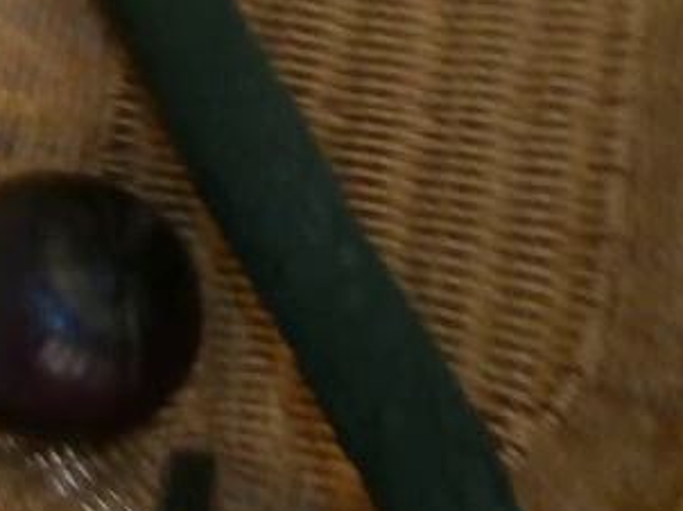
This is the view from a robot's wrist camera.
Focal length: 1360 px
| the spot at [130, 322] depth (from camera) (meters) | 0.374 |
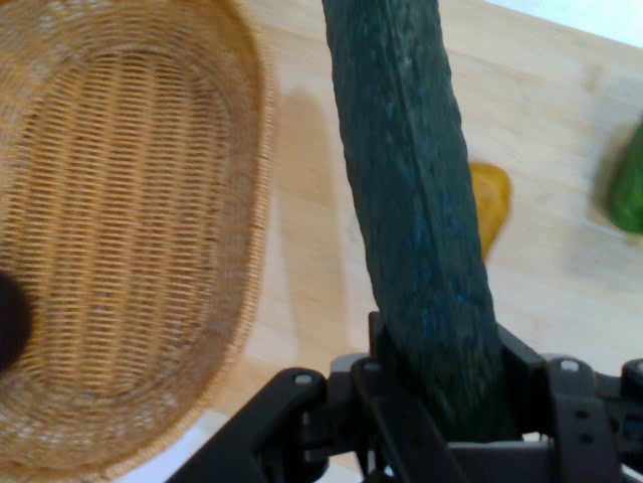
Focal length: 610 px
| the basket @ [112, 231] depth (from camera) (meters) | 0.448 |
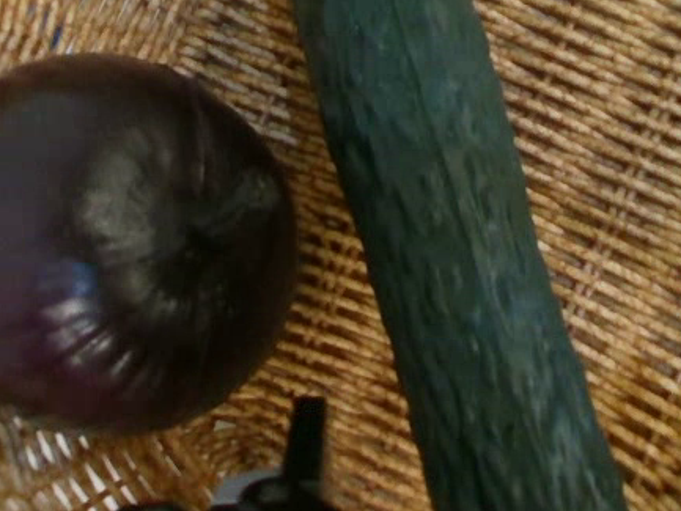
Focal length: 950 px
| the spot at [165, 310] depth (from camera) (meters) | 0.182 |
